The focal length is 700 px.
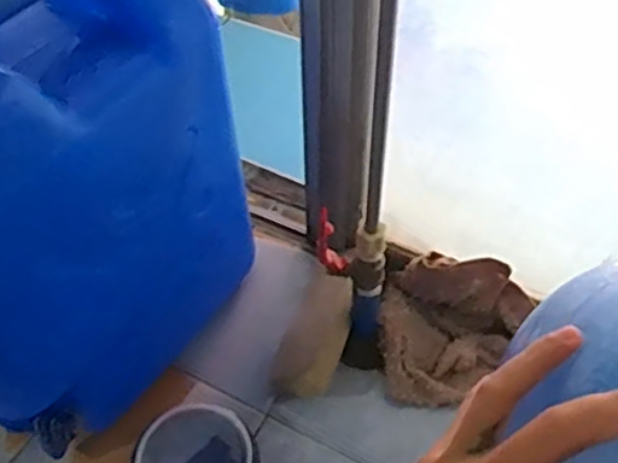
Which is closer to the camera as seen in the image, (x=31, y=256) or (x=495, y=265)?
(x=31, y=256)

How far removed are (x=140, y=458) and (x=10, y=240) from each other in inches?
11.03

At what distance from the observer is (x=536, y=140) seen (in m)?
0.64

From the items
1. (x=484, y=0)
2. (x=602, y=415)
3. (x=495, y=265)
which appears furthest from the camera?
(x=495, y=265)

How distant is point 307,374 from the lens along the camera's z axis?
27.38 inches

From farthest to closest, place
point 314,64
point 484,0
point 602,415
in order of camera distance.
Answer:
point 314,64, point 484,0, point 602,415

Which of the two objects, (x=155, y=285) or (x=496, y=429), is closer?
(x=496, y=429)

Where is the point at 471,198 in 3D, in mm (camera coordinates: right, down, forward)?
(159, -33, 687)

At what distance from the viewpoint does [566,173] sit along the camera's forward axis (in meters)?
0.65

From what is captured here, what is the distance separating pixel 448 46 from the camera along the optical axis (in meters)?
0.59

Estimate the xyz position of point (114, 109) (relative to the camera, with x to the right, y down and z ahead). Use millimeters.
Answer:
(-145, -91, 511)

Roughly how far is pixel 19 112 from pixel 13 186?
0.05 meters

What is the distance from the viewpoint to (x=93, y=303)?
57.1 cm

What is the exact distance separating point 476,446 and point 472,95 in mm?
378

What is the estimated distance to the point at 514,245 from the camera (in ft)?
2.29

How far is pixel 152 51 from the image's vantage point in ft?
1.71

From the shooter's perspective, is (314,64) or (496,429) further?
(314,64)

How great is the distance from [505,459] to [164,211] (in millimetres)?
366

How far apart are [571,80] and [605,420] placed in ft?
1.24

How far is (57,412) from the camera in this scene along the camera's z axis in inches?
25.06

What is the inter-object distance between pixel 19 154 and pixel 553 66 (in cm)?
43.3

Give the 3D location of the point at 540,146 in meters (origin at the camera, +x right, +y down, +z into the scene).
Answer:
(0.211, -0.078, 0.640)

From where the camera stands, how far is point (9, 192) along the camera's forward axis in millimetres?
458
